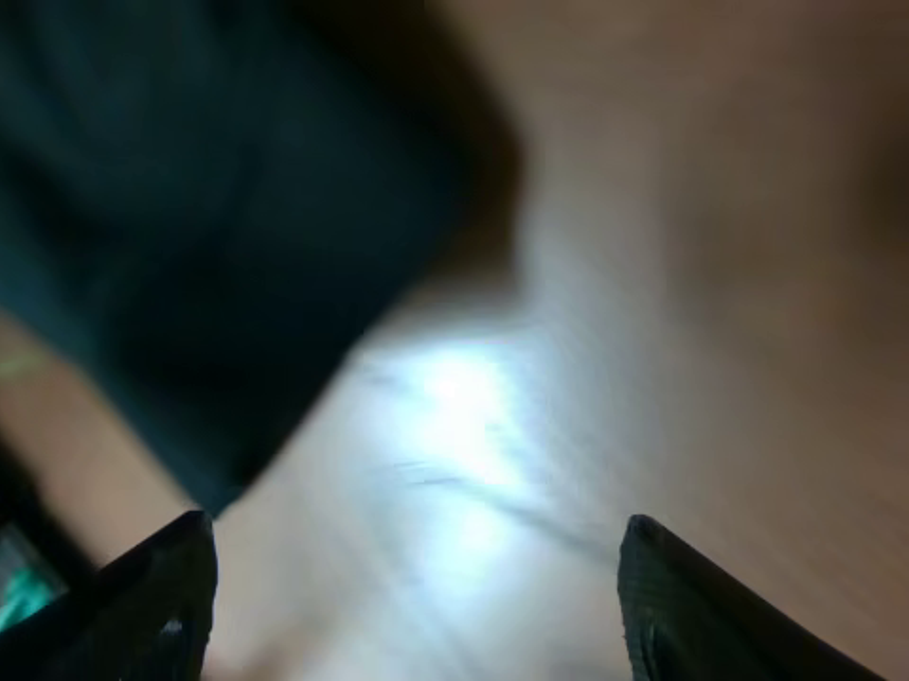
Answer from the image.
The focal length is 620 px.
Prompt: sideways + vertical offset from gripper axis to the black fabric @ x=156, y=171
Answer in a sentence.
Response: In the plane normal to the approach direction, the tool must move to align with the black fabric @ x=156, y=171 by 9.0 centimetres left and 3.6 centimetres up.

